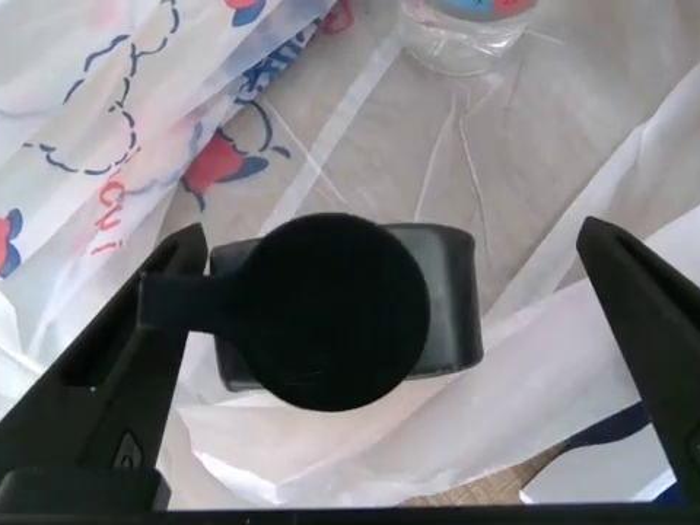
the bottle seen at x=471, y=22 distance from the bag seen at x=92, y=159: 15.5cm.
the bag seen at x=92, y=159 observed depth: 17.7cm.
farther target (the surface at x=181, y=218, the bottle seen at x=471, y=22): The surface at x=181, y=218.
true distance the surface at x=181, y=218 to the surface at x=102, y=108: 5.8cm.
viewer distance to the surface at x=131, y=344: 8.1cm.
